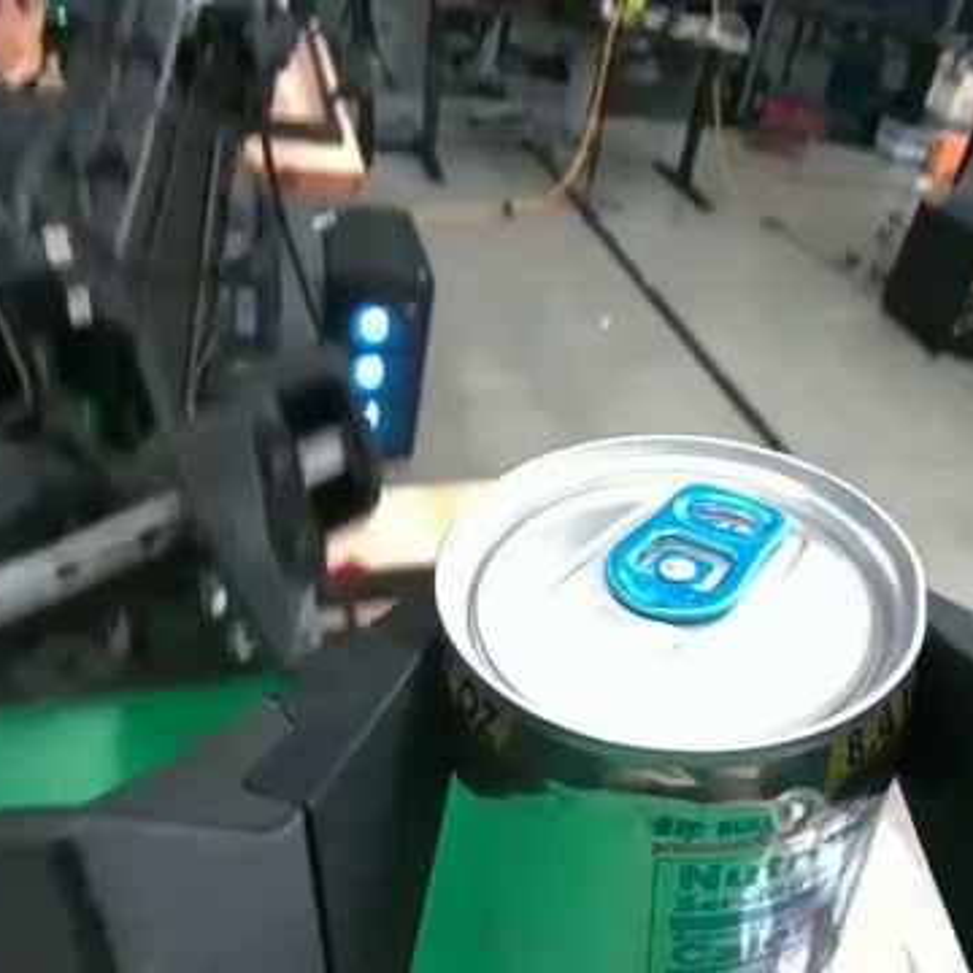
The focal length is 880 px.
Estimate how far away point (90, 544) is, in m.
0.216
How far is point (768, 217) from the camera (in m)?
4.269
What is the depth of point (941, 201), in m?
3.195
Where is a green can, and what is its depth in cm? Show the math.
Position in the image: (682, 585)
Edges: (452, 699), (902, 722)
Size in pixels = √((902 − 452)² + (722 − 699)²) = 451 px
True size ≈ 4.3 cm
Depth = focal length × true size / size in pixels = 880 × 4.3 / 451 = 8.4 cm
